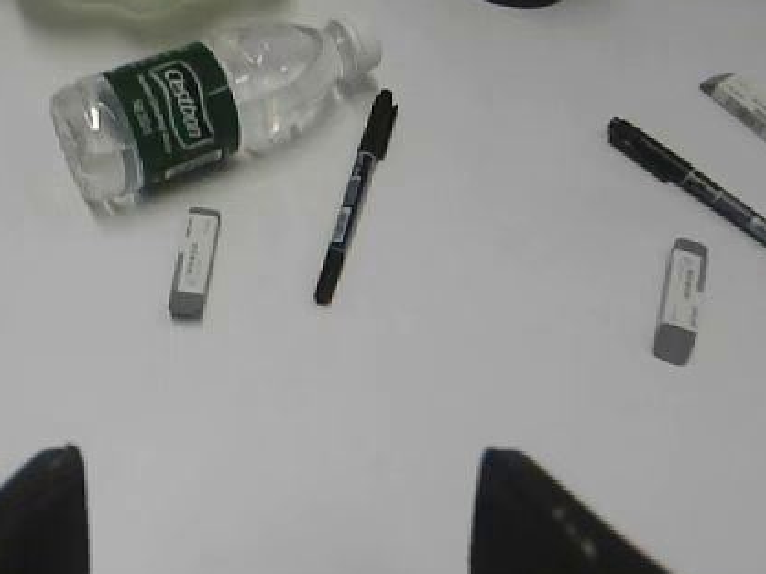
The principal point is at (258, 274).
position of the bottle wrt camera, x right, y up, z forward, units cm?

(-5.6, 6.8, 42.0)

If the camera's axes are x right, y up, z forward, what are the coordinates of the eraser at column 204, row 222 relative to the camera, in cm?

(-2.7, 2.4, 43.9)

